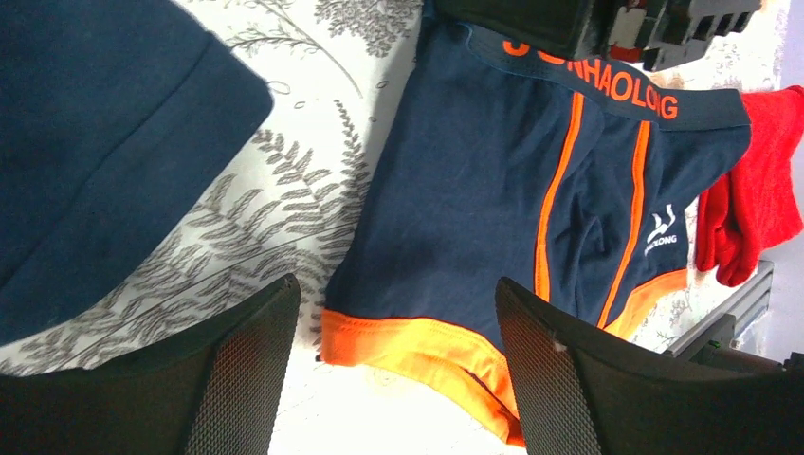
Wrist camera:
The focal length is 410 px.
<question>Should a planner that only sees the left half of the picture be able to grasp the white logo at (663,227)?</question>
<answer>no</answer>
<question>Which sideways error, right or left from the camera's view, does the white logo at (663,227) have when the gripper is the reference?</question>
<answer>right</answer>
